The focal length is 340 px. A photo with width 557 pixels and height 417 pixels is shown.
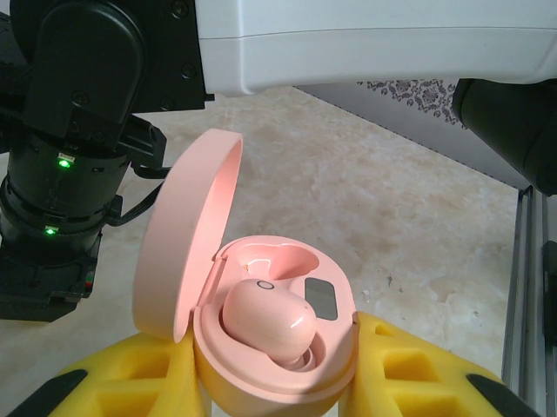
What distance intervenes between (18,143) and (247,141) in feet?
1.346

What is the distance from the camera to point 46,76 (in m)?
0.121

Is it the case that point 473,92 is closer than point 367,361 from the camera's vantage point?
No

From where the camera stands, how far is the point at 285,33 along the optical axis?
0.463ft

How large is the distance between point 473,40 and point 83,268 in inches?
10.40

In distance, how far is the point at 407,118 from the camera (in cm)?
73.5

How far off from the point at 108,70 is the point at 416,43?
5.15 inches

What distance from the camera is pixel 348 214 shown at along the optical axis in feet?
1.529

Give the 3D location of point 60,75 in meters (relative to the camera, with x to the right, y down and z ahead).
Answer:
(-0.076, -0.049, 0.121)

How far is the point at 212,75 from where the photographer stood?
0.144m

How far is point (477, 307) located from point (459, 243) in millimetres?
107

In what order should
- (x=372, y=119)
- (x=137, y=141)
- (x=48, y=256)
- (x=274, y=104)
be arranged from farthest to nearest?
1. (x=372, y=119)
2. (x=274, y=104)
3. (x=48, y=256)
4. (x=137, y=141)

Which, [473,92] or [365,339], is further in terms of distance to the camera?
[473,92]

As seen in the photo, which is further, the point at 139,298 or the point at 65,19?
the point at 65,19

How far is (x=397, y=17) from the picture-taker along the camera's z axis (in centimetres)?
14.6

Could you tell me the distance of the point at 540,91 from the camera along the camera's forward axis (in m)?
0.188

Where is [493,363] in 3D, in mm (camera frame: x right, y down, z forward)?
(217, 150, 334)

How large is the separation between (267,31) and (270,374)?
128 mm

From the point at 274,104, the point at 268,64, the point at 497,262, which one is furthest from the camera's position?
the point at 274,104

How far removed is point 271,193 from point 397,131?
0.434 m

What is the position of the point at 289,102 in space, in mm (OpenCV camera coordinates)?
(34, -222, 700)

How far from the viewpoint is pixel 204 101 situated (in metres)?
0.149

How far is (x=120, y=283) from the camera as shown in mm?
320
